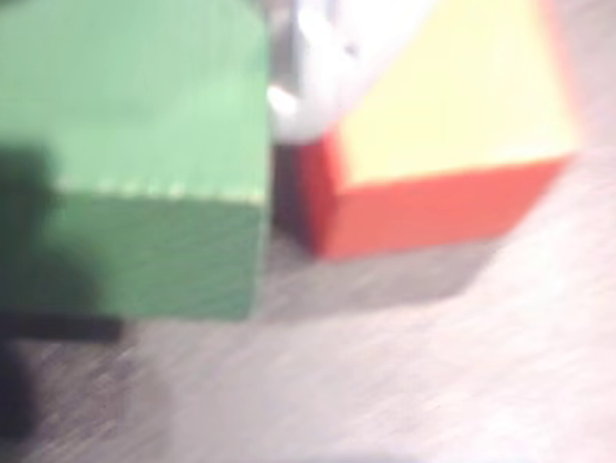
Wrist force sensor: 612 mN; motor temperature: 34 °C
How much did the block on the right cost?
Can't tell from the photo.
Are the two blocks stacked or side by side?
The two blocks are side by side.
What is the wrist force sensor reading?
The wrist force sensor reads 612 mN.
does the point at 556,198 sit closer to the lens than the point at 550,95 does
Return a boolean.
False
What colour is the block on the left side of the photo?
Green.
